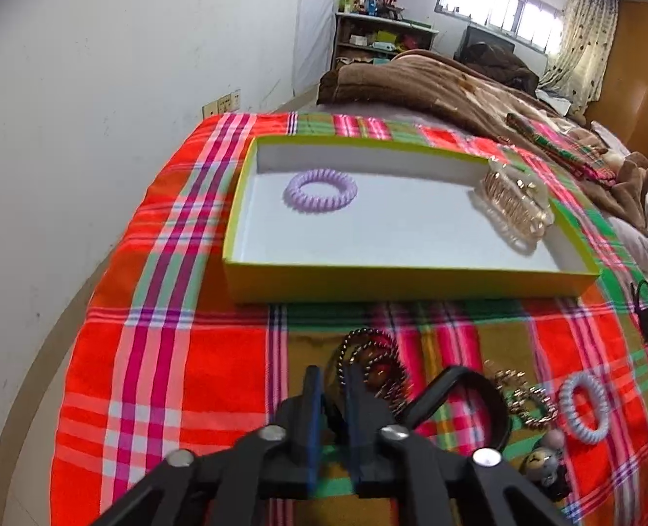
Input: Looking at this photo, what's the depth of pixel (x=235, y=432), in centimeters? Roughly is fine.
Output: 11 centimeters
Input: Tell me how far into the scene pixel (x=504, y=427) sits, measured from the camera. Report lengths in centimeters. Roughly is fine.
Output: 11 centimeters
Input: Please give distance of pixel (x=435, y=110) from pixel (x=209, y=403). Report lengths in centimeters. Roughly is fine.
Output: 51 centimeters
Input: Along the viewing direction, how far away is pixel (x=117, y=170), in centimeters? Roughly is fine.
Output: 67 centimeters
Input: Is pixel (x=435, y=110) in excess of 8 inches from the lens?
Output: yes
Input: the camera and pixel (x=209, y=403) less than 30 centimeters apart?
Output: yes
